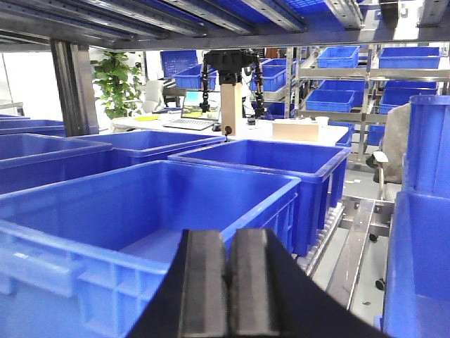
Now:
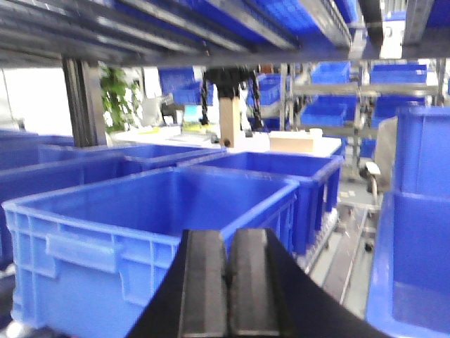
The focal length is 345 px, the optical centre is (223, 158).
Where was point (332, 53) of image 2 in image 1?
[340, 35]
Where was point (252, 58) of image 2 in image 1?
[253, 41]
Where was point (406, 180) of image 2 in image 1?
[421, 178]
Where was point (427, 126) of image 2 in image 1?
[448, 118]
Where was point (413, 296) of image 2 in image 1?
[426, 308]
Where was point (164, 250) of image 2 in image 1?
[128, 273]
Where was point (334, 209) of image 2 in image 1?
[339, 204]
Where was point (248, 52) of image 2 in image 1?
[249, 34]
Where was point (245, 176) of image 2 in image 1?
[241, 170]
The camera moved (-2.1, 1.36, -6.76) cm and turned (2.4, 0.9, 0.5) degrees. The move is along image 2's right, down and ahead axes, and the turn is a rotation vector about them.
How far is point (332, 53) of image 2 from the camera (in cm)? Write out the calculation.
In image 1: (340, 35)
Lens distortion: small
Without the rotation = (340, 35) rotated by (-2.4, -0.9, -0.5) degrees = (331, 51)
Disparity in y = 51 − 53 = -2 px, too small to triangulate
Depth by eye ≈ 95.3 cm
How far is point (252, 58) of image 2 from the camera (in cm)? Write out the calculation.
In image 1: (253, 41)
Lens distortion: small
Without the rotation = (253, 41) rotated by (-2.4, -0.9, -0.5) degrees = (246, 57)
Disparity in x = 246 − 252 = -6 px, too small to triangulate
Depth by eye ≈ 105.0 cm
